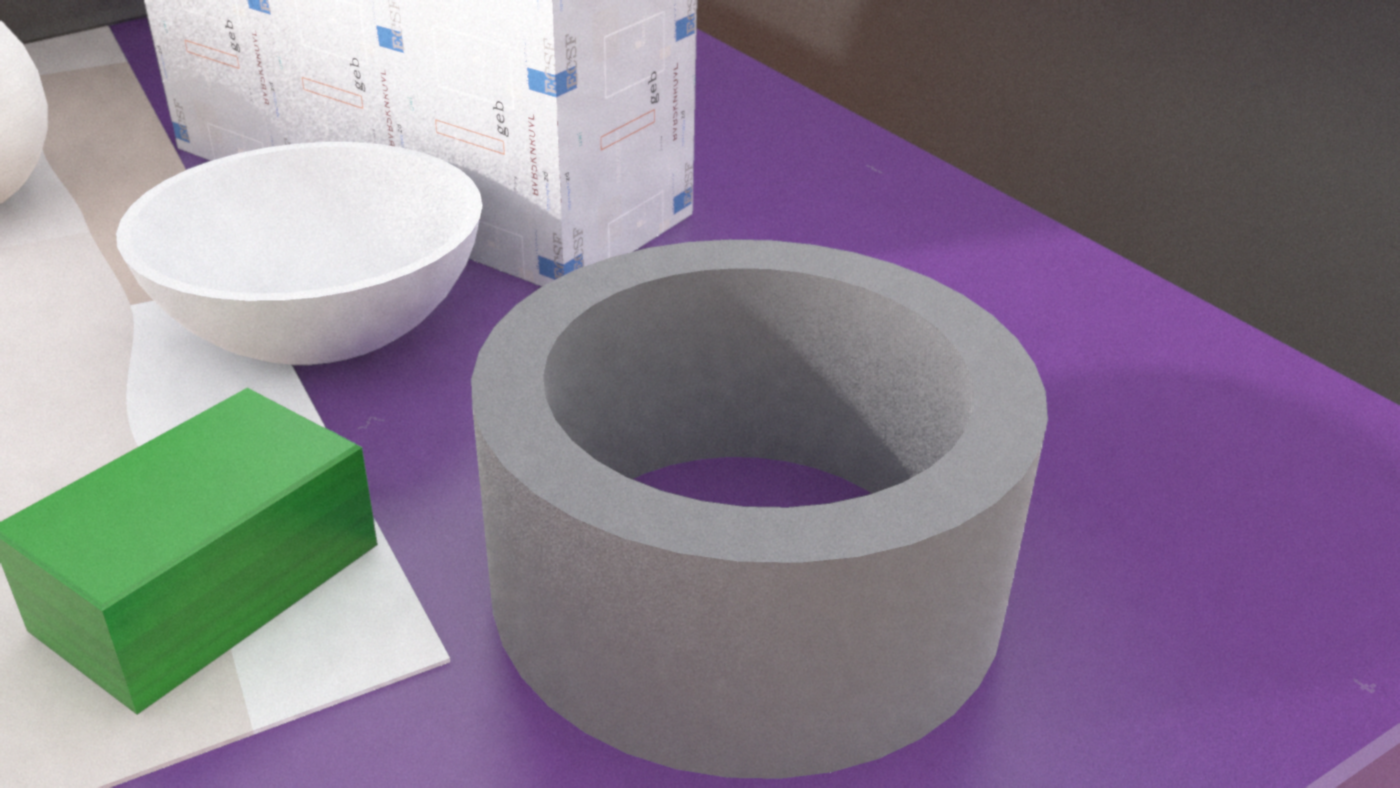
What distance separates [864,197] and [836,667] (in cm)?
22.6

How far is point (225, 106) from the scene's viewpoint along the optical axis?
1.271 ft

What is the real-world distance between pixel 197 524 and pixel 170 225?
12.5 centimetres

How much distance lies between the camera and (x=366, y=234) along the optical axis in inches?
13.47

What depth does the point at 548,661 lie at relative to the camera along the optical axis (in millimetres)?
215

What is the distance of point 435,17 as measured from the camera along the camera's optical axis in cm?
31.9

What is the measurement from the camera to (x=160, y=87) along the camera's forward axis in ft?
1.504

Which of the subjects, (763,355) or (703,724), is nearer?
(703,724)

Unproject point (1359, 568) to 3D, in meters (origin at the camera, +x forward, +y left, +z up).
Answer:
(0.257, -0.134, -0.035)

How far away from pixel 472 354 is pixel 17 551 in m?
0.123

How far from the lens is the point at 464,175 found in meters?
0.326

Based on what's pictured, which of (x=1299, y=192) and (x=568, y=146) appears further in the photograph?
(x=1299, y=192)

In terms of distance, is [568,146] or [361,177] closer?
[568,146]

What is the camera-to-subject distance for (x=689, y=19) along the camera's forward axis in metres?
0.345

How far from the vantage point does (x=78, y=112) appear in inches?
17.13

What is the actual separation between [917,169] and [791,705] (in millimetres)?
252

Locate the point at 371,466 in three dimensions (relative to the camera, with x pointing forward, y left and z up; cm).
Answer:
(27.7, 7.2, -1.6)
